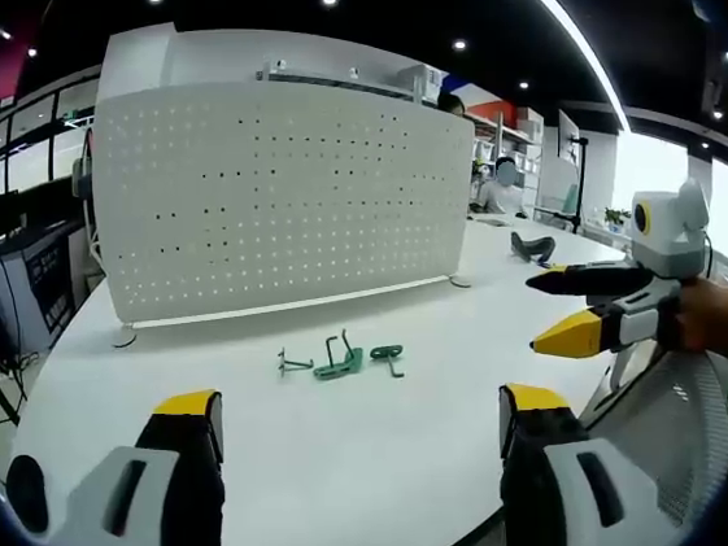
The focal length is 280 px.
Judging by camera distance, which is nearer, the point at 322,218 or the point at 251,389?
the point at 251,389

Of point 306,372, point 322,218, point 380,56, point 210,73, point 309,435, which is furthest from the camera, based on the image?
point 380,56

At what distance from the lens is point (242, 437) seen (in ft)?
0.713

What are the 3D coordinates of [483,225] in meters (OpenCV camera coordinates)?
(0.630, -0.248, 1.336)

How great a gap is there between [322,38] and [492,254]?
9.904 ft

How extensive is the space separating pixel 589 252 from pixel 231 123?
4.977ft

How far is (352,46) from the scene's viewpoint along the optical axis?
2.388m

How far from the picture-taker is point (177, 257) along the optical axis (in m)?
0.344

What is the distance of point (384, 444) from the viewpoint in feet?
0.759

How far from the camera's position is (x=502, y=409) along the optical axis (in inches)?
4.06

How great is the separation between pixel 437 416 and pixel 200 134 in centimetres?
46.8

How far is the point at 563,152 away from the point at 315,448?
2158 millimetres

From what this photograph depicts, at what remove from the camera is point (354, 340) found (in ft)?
1.299

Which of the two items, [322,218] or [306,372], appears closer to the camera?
[306,372]

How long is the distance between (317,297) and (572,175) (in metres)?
5.481

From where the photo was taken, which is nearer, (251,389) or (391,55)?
(251,389)

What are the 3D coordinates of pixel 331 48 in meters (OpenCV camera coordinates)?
(-0.348, -2.510, 2.302)

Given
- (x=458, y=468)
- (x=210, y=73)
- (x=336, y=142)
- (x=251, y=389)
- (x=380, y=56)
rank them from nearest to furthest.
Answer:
(x=458, y=468)
(x=251, y=389)
(x=336, y=142)
(x=210, y=73)
(x=380, y=56)

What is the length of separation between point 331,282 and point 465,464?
1.201 feet

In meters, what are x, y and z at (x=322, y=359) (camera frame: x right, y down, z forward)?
(-0.055, 0.116, 0.349)

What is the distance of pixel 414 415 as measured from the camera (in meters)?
0.267

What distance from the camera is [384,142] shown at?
435 mm

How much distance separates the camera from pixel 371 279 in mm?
529
